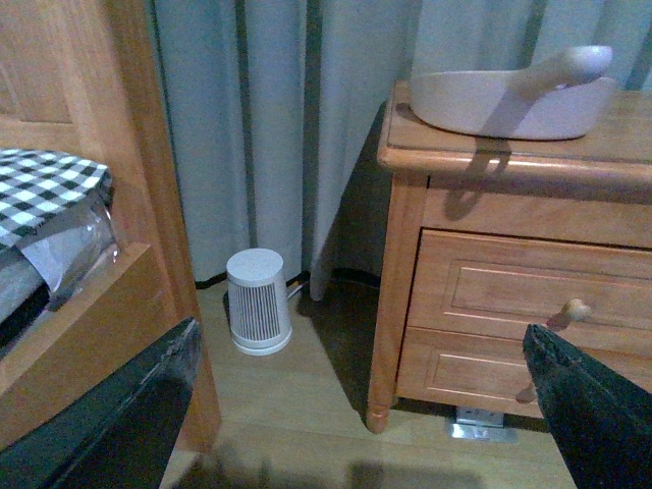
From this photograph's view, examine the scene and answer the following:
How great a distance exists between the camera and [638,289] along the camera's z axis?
1.457ft

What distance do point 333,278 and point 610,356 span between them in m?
0.63

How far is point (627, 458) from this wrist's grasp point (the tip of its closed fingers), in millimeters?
56

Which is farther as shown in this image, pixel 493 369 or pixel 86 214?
pixel 493 369

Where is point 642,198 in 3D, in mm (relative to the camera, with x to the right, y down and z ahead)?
(313, -52, 398)

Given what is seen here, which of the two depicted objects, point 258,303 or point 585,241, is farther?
point 258,303

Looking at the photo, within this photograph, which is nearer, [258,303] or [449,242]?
[449,242]

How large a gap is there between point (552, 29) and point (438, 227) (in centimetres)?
39.4

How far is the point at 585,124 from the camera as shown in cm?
42.3

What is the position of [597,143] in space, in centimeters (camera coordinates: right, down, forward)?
(28.8, -11.3, 42.6)

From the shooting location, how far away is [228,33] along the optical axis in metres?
0.73

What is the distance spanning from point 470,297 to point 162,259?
36.1 centimetres

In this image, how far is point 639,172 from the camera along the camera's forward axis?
0.38m

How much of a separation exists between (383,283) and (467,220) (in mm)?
126

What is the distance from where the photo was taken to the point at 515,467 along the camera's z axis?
0.61 m

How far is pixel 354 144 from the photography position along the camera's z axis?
818 millimetres

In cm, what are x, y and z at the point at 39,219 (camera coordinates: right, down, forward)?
(-21.3, -2.3, 30.0)

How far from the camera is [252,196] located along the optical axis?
35.24 inches

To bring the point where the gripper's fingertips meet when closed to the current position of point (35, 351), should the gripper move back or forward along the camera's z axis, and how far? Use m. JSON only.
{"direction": "forward", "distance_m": 0.185}

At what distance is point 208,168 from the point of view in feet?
2.75

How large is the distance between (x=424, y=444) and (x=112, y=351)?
0.50m

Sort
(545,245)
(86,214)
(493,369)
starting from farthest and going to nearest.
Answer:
(493,369)
(545,245)
(86,214)

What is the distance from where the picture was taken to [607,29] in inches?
25.57

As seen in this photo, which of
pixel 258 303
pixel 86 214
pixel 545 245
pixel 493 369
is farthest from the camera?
pixel 258 303

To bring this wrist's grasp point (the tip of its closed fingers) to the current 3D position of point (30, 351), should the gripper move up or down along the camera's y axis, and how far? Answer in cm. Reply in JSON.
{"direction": "down", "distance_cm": 5.1}

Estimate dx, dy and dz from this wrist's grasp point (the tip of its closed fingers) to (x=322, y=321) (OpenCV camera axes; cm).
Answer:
(-1.5, 13.9, 81.9)

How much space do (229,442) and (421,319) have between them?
38.0 centimetres
